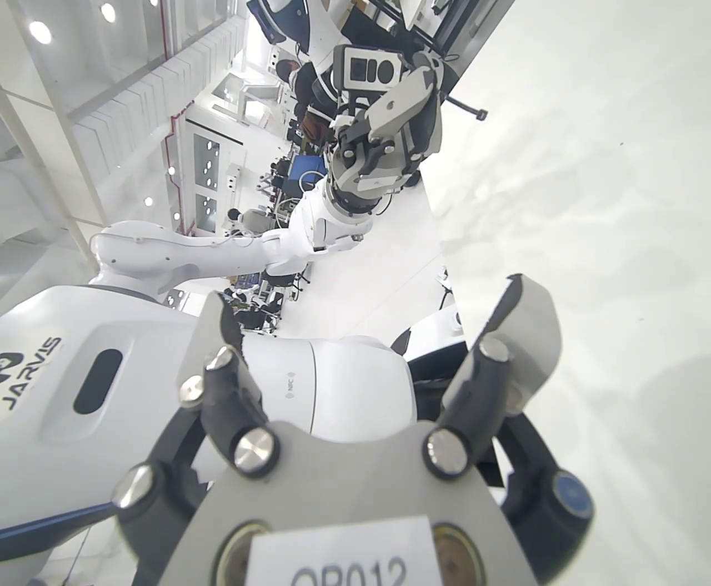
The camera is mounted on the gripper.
Operator: What is the depth value of point column 494, row 84 (cm)? Answer in a sentence.
Robot: The distance from the camera to point column 494, row 84 comes out to 35.3 centimeters.
Operator: camera to point column 353, row 137 distance pls
Measure in cm. Answer in a sentence.
Robot: In this image, the depth of point column 353, row 137 is roughly 19.3 centimeters.
Operator: Is point column 284, row 251 at less than 100 centimeters from the camera?
Robot: yes
